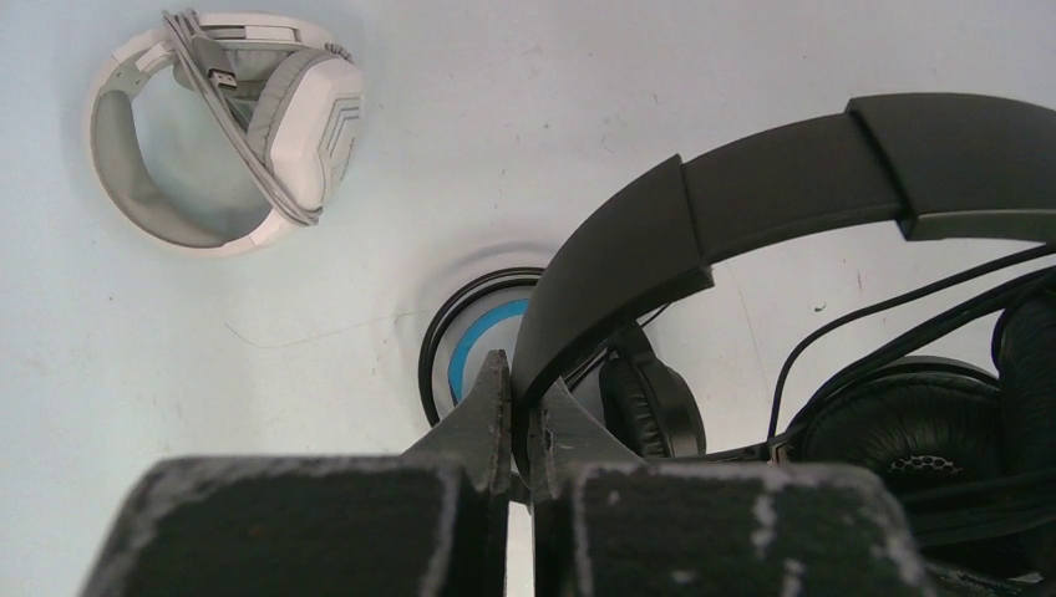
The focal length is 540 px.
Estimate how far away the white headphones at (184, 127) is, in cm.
39.3
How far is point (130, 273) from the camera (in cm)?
43.4
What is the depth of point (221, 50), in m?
0.35
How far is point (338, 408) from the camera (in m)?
0.44
